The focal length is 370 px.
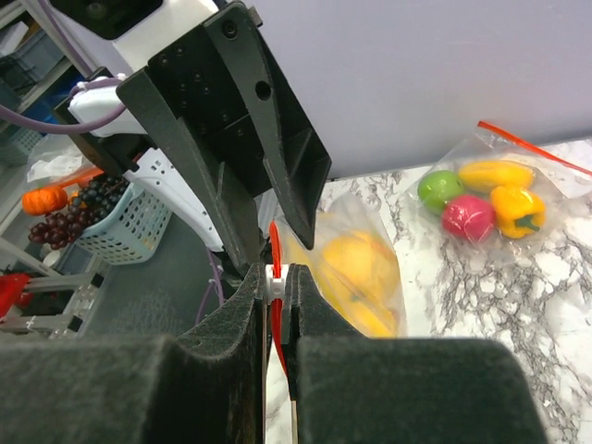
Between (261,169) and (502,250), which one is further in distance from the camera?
(502,250)

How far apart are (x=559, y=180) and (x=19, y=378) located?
69.7 centimetres

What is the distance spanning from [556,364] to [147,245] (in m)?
0.82

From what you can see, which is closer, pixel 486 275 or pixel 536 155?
pixel 486 275

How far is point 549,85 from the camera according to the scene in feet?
2.07

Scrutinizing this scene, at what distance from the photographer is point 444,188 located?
62.7 cm

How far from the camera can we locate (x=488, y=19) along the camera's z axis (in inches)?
22.32

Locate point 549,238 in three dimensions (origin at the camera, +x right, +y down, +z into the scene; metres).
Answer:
(0.404, 0.023, 0.577)

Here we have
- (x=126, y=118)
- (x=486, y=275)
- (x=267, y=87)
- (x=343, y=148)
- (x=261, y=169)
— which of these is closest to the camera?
(x=267, y=87)

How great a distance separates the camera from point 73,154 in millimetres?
796

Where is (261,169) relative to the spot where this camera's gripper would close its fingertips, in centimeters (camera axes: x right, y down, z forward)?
(-1.6, -5.3, 8.3)

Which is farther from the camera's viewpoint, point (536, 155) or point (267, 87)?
point (536, 155)

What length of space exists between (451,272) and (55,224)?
75.8 centimetres

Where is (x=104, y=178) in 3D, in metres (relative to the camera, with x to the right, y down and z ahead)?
(-0.431, -0.102, 0.810)

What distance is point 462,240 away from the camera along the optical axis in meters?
0.59

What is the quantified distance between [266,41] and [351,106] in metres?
0.20

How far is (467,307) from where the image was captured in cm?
55.7

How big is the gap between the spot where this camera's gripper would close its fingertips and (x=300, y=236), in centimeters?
2.5

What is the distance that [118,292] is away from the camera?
871 mm

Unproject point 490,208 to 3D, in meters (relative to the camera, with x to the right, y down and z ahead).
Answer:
(0.306, -0.024, 0.573)

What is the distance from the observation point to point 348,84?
2.265 feet

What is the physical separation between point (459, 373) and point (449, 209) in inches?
24.23

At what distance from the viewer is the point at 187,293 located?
30.89 inches

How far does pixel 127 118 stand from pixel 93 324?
617 millimetres

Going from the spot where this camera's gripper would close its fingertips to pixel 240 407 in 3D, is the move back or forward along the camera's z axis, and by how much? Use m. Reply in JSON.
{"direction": "back", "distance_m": 0.092}

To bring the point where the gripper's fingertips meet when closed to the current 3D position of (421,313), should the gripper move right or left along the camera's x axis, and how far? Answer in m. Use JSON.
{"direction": "right", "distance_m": 0.204}

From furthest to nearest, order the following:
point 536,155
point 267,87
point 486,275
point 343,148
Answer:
point 343,148
point 536,155
point 486,275
point 267,87
